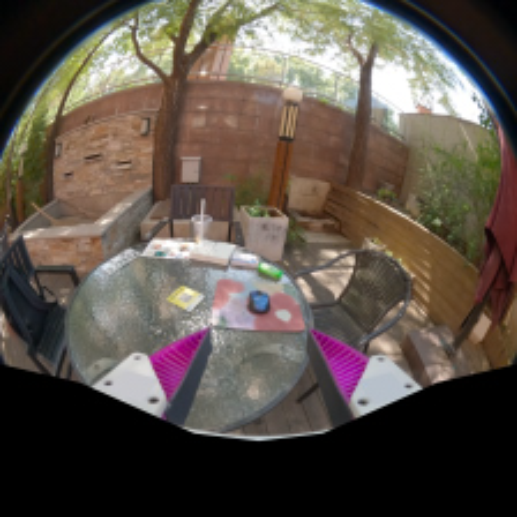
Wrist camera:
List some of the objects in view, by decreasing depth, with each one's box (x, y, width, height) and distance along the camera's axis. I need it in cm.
white planter pot: [240, 205, 49, 56], 208.8 cm
wooden lamp post: [268, 88, 34, 122], 178.3 cm
black patio chair: [145, 185, 100, 60], 134.9 cm
black patio chair: [293, 249, 118, 104], 95.6 cm
clear plastic cup: [192, 215, 20, 27], 80.9 cm
open book: [143, 238, 51, 20], 79.3 cm
open book: [189, 240, 46, 25], 74.8 cm
green packet: [258, 261, 26, 18], 72.6 cm
red patterned placemat: [212, 279, 93, 53], 58.7 cm
yellow card: [166, 286, 37, 26], 55.9 cm
blue black round object: [247, 291, 23, 23], 54.5 cm

